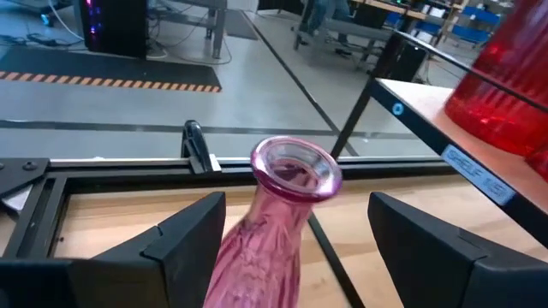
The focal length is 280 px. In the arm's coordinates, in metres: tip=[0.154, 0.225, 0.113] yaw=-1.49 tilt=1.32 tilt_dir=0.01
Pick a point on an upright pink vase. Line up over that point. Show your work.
Upright pink vase: at (269, 231)
Where the gripper would land: (301, 205)
Gap right in the picture ≈ -0.011 m
Gap up in the picture ≈ -0.009 m
Picture right, in the arm's axes = (cos(yaw), sin(yaw)) = (cos(-1.49), sin(-1.49)) = (0.081, -0.997)
Picture up, in the arm's axes = (-sin(yaw), cos(yaw)) = (0.997, 0.081)
Move = gap right × picture right + gap up × picture up = -0.011 × (0.081, -0.997) + (-0.009) × (0.997, 0.081) = (-0.010, 0.010) m
Goal = tip + move = (0.154, 0.225) + (-0.010, 0.010) = (0.144, 0.235) m
Distance to move = √((-0.010)² + 0.010²) = 0.014 m
Already lined up (within 0.02 m)? 0.014 < 0.02, so yes
